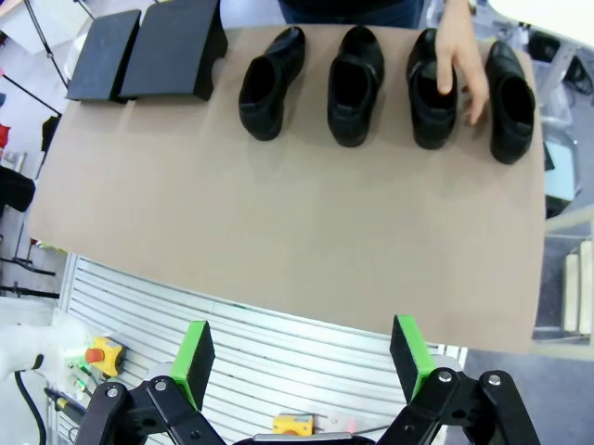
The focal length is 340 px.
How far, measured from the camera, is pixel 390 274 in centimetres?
50.5

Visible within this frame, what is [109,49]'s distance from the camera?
655 millimetres

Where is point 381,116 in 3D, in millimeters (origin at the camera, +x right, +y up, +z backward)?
(151, 202, -560)

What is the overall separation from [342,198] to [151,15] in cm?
61.6

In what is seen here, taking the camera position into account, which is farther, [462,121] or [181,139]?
[181,139]

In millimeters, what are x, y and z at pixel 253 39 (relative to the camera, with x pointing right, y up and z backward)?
(-95, 425, -661)

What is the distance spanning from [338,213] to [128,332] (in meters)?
0.599

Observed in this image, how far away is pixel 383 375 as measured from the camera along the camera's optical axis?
23.35 inches

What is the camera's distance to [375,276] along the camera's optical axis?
0.510m

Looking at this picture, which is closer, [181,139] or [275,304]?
[275,304]

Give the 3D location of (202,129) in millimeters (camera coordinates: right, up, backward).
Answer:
(-190, 204, -641)

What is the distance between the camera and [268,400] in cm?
63.3

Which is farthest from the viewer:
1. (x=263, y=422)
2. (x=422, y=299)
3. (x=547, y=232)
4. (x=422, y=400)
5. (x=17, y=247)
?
(x=17, y=247)

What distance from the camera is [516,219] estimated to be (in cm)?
47.4

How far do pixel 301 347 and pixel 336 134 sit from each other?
1.339 feet

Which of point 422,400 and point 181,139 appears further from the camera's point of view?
point 181,139

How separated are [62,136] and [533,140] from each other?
113.1cm

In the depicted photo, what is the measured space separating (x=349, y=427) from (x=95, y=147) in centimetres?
86.0

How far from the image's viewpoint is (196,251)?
1.932 feet

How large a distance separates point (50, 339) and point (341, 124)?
81.3 centimetres

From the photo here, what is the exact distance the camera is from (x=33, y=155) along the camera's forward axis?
2199 millimetres

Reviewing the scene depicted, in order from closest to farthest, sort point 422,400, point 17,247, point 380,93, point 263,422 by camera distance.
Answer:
point 422,400, point 380,93, point 263,422, point 17,247

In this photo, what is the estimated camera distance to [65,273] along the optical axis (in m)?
0.841
